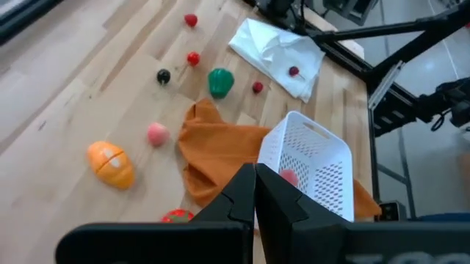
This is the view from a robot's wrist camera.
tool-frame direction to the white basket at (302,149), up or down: down
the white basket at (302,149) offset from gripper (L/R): 12.0 cm right
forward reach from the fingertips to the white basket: 33.7 cm
